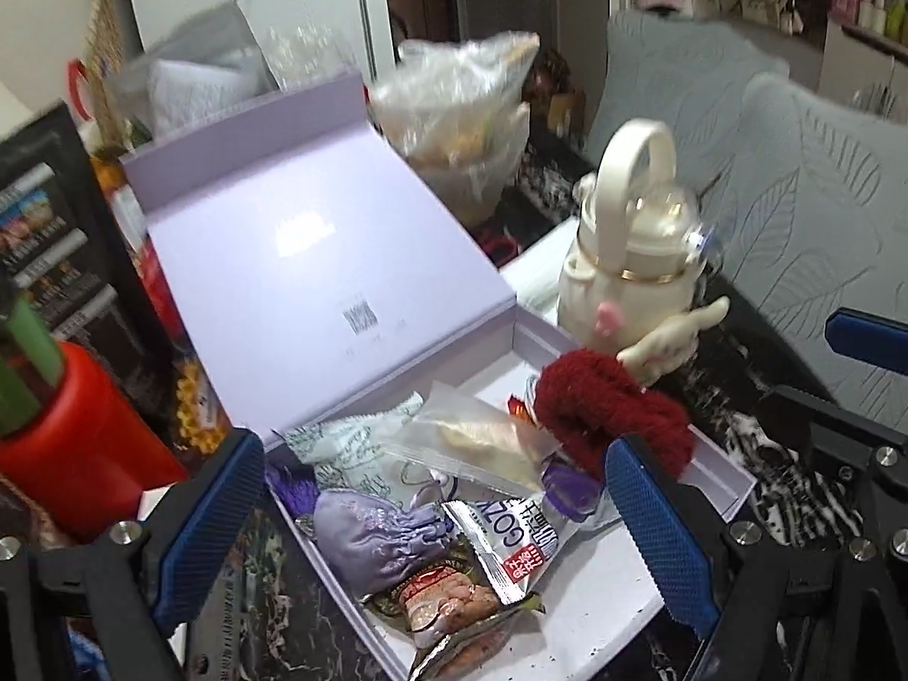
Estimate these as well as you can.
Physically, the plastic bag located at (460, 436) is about 0.079 meters in length.
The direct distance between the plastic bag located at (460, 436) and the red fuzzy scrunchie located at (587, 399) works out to 0.075 meters.
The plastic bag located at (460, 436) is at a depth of 0.261 meters.
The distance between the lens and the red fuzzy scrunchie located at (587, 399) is 0.252 meters.
